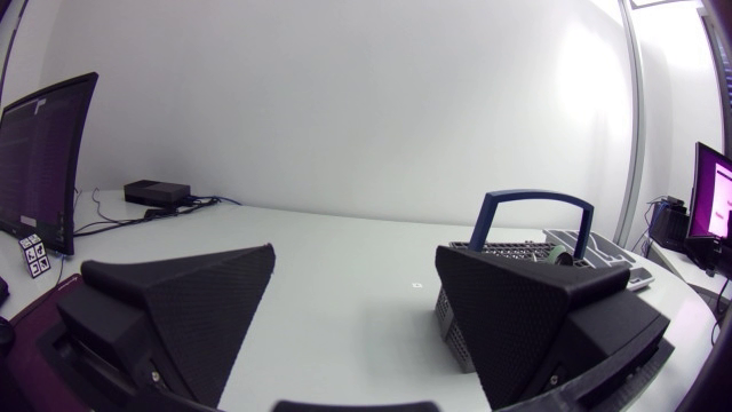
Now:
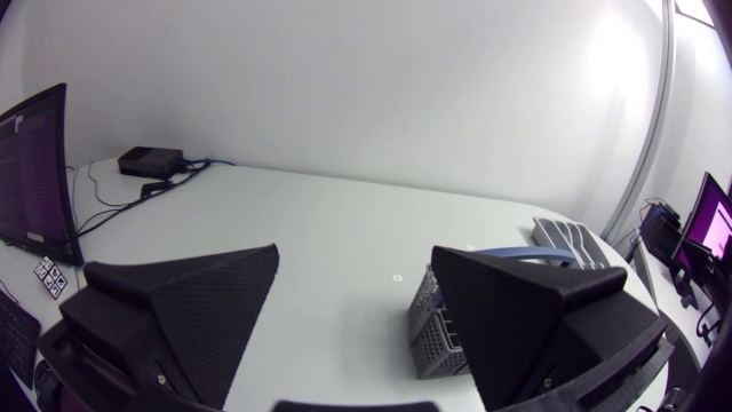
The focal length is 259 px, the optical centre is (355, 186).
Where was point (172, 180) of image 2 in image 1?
[177, 209]
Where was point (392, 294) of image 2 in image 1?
[415, 297]
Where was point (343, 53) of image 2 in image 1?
[346, 93]
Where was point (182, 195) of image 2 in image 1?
[187, 222]
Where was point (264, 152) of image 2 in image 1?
[272, 192]
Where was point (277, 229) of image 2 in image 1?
[286, 249]
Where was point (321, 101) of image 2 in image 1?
[327, 139]
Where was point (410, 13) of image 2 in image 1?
[401, 55]
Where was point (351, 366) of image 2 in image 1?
[378, 365]
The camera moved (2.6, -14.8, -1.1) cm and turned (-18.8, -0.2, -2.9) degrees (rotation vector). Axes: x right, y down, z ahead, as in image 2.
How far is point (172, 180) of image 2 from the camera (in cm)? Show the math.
Same point in image 1: (177, 209)
Lens distortion: too large to triangulate
Depth ≈ 64.2 cm
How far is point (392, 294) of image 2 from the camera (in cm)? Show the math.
Same point in image 1: (415, 297)
Lens distortion: too large to triangulate
Depth ≈ 45.2 cm
